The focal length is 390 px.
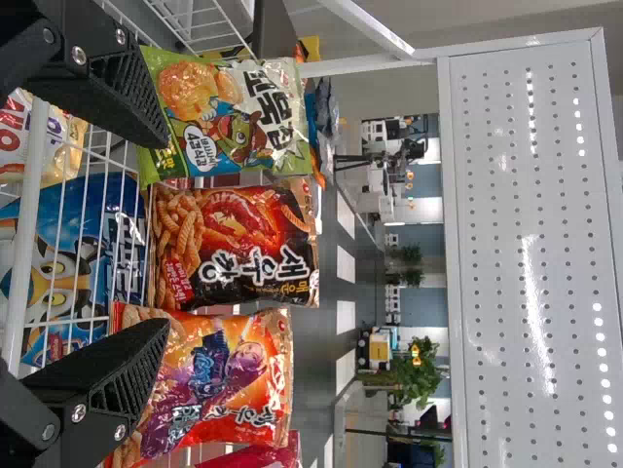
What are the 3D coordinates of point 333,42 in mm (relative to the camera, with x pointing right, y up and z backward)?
(94, 1019, -2052)

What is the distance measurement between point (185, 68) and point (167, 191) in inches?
5.64

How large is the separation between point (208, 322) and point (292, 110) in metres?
0.287

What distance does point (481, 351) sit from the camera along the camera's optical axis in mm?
443

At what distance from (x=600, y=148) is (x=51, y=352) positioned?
695 mm

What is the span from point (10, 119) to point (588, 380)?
0.775m

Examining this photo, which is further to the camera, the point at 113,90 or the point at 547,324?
the point at 547,324

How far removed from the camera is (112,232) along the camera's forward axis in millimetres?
480

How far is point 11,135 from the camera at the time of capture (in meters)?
0.505

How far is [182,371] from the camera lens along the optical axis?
401mm

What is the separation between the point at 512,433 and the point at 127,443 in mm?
409

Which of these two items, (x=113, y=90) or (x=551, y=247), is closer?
(x=113, y=90)

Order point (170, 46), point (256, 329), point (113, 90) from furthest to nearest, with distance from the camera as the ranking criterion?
point (170, 46) > point (256, 329) > point (113, 90)

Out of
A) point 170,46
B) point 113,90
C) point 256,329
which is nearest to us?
point 113,90

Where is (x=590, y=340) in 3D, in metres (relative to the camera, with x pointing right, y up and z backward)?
(0.304, -0.121, -0.420)

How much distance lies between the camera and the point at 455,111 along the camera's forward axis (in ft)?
1.605

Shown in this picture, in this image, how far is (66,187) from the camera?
49.2 centimetres

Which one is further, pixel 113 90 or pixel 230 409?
pixel 230 409

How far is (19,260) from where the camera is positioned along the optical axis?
302 millimetres

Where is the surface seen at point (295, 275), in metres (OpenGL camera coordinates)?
(-0.025, -0.054, -0.477)

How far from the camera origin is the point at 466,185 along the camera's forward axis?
0.473m

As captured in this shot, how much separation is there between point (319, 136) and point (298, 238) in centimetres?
128.4

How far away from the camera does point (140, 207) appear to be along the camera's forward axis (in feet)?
1.611
